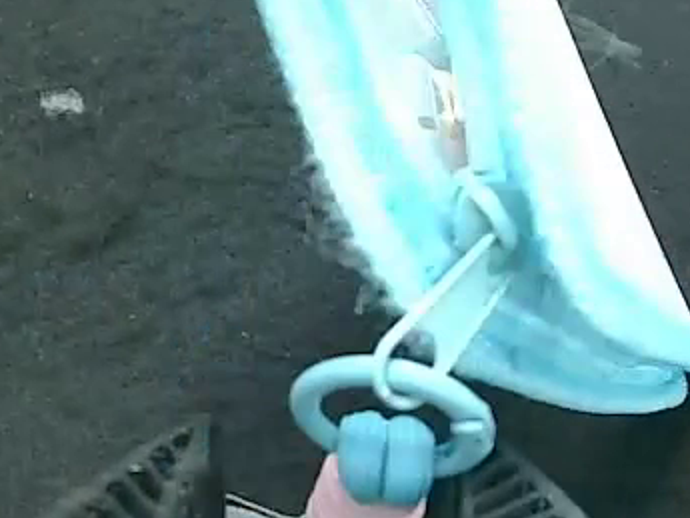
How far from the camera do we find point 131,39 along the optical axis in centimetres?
30.0

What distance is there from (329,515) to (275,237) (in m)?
0.143

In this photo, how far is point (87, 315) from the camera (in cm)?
23.3

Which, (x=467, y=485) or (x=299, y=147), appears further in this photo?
(x=299, y=147)

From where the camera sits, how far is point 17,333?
0.226m

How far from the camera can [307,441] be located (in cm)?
22.4

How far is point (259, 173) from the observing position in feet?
0.904

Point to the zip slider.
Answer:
[445, 129]

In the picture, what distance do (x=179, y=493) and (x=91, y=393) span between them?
0.114 m

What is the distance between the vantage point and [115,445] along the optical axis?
21.3 cm

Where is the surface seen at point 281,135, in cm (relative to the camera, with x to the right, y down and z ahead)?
(-2.0, -3.9, 28.8)

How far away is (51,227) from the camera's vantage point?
0.813 ft

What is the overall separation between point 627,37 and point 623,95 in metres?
0.035

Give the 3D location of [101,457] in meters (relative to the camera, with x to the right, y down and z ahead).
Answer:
(-0.058, 0.047, 0.211)

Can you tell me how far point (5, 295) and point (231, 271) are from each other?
6.0 centimetres

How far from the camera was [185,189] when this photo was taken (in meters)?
0.265

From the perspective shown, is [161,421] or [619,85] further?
[619,85]

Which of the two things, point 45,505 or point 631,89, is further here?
point 631,89
